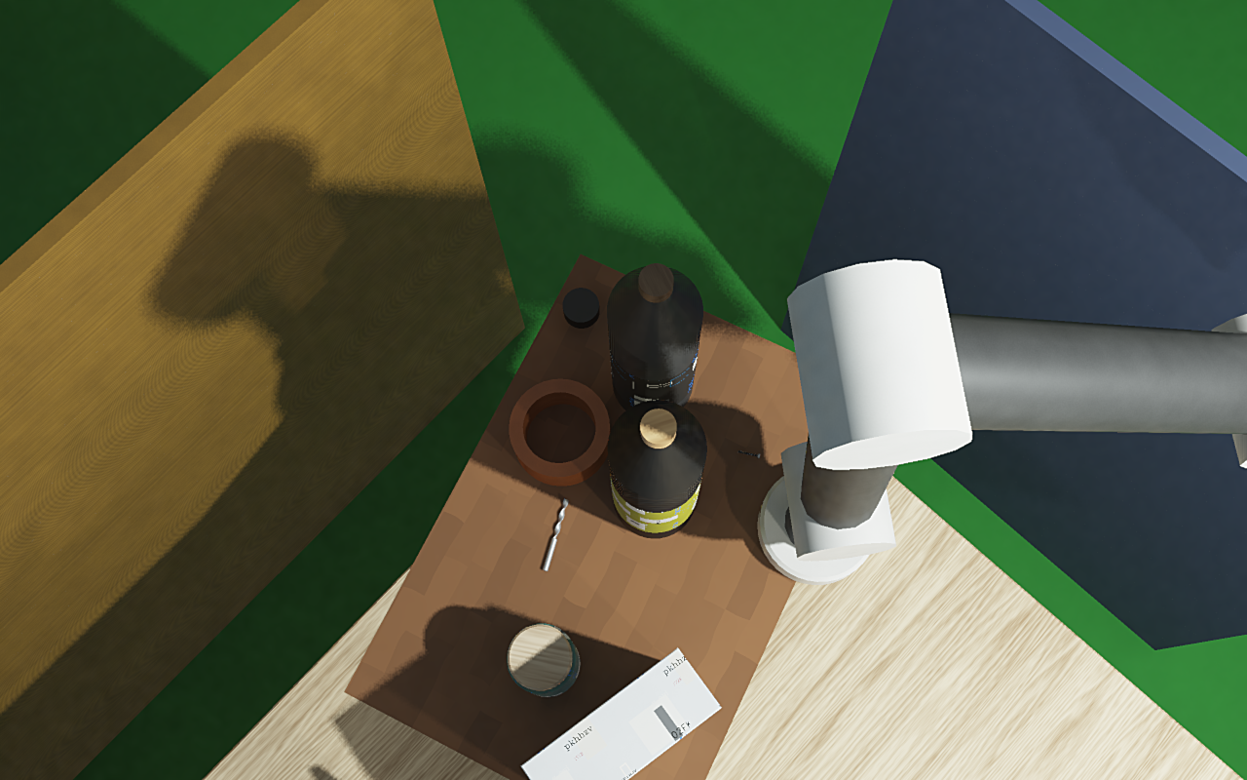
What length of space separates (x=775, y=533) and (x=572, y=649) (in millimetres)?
245

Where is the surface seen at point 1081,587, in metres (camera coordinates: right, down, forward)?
(0.795, 0.342, 2.154)

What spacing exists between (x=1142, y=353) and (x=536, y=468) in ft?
2.156

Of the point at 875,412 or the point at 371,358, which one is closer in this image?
the point at 875,412

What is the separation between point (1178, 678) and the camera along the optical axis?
2.113 m

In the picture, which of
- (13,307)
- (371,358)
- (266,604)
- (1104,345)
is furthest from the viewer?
(266,604)

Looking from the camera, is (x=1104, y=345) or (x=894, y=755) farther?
(x=894, y=755)

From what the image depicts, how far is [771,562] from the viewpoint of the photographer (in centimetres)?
128.9

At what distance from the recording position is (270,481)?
6.073ft

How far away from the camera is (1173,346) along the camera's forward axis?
0.799 m

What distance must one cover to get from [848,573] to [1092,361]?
546mm

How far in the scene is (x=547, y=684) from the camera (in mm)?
1156

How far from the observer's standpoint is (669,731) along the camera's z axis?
103.4 centimetres

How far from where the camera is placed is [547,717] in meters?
1.259

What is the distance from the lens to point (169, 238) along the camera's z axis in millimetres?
1210

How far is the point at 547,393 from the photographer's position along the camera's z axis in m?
1.301

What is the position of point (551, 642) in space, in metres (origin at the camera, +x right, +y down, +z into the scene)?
(-0.067, 0.236, 1.166)

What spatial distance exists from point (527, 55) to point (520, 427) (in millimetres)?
1358

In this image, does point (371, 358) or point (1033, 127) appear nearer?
point (1033, 127)

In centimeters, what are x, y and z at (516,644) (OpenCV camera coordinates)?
(-10.0, 23.9, 116.6)

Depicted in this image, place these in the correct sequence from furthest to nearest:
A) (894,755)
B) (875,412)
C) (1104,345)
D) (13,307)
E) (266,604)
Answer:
(266,604), (894,755), (13,307), (1104,345), (875,412)

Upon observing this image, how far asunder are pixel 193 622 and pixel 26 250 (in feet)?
3.528

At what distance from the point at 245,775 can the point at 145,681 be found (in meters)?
0.888
